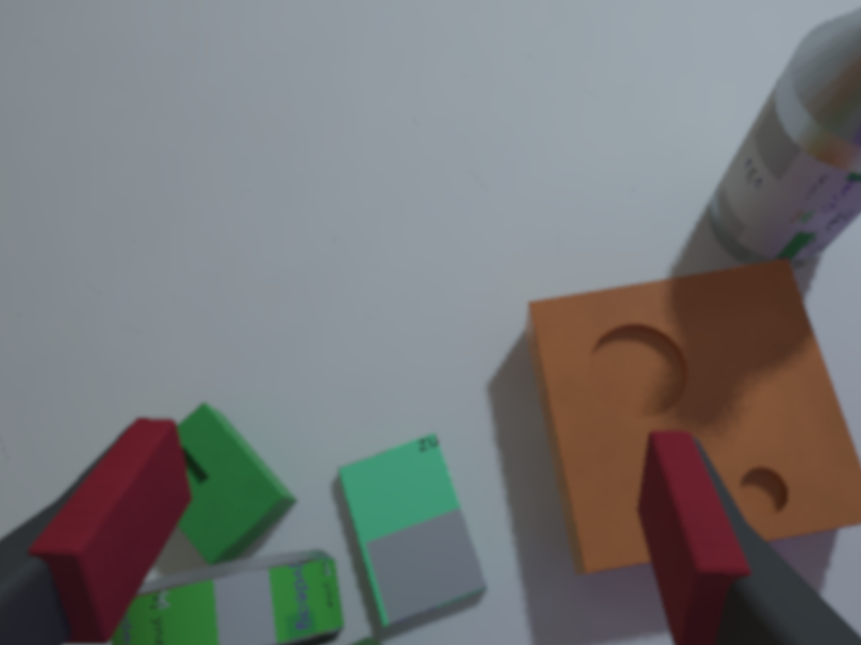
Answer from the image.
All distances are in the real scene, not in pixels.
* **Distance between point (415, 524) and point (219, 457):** 0.09 m
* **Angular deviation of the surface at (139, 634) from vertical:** 64°
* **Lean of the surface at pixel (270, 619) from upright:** 53°
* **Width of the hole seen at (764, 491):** 0.02 m
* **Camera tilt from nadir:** 20°
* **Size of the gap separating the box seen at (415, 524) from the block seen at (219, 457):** 0.02 m
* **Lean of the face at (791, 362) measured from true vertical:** 90°
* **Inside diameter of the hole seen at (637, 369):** 0.04 m
